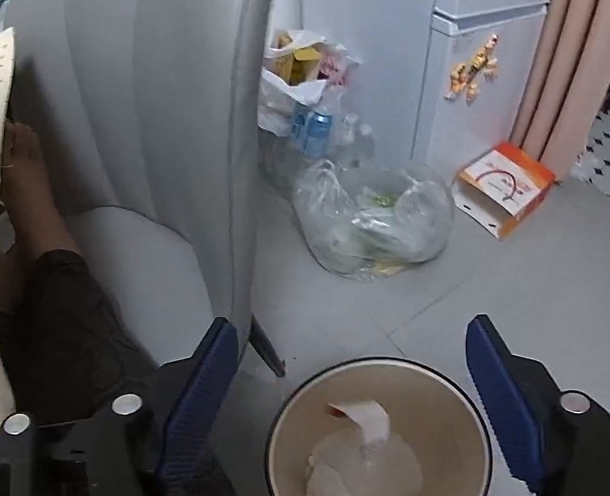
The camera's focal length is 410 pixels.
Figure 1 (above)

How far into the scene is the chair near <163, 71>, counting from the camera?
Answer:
38.6 cm
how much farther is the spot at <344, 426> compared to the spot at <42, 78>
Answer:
15.4 cm
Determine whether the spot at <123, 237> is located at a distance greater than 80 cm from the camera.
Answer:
no
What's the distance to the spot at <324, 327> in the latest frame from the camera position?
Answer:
92.9 cm
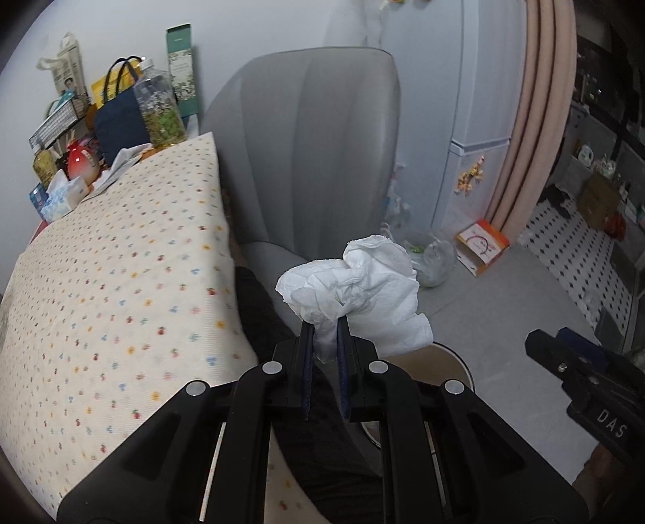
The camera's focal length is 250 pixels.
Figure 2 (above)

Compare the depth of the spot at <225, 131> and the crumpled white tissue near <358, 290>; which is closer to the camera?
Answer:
the crumpled white tissue near <358, 290>
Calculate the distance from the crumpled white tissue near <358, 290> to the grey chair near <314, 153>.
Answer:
35.8 cm
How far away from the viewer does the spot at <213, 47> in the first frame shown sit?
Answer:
26.2 cm
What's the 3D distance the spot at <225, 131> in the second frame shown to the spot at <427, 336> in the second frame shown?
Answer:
55.1 cm
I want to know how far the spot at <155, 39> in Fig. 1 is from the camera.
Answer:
37.6 cm
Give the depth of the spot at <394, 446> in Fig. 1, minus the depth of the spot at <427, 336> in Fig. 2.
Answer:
46.3 cm
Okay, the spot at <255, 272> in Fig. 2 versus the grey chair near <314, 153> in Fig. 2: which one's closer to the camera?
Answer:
the grey chair near <314, 153> in Fig. 2
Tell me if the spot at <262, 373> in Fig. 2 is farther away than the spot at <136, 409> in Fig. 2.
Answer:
no
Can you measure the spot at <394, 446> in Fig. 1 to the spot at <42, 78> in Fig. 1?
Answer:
76.0 cm
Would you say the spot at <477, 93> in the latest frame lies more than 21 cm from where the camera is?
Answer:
yes
